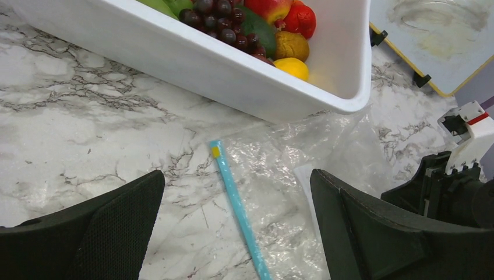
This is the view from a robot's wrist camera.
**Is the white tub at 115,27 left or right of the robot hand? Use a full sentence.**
Relative to my fingers, the white tub at 115,27 is on my left.

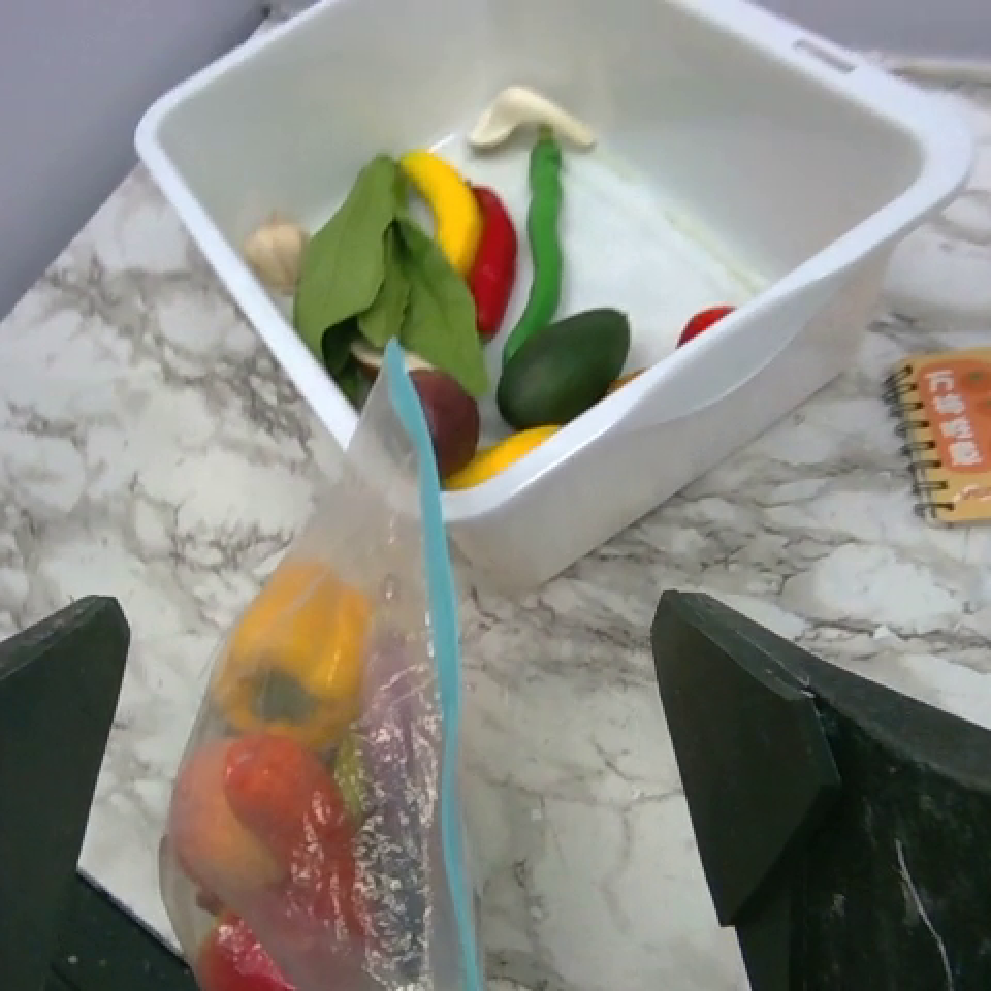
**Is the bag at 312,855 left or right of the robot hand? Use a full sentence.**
Relative to my fingers, the bag at 312,855 is on my left.

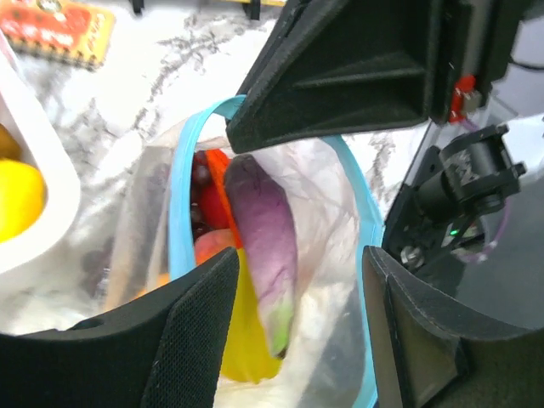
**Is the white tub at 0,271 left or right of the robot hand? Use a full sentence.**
Relative to my fingers, the white tub at 0,271 is on my left.

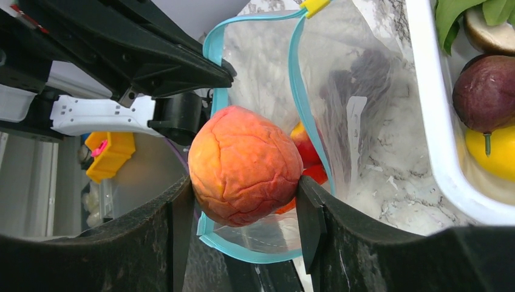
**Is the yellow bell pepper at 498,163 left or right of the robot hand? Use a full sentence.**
Relative to my fingers, the yellow bell pepper at 498,163 is on my right.

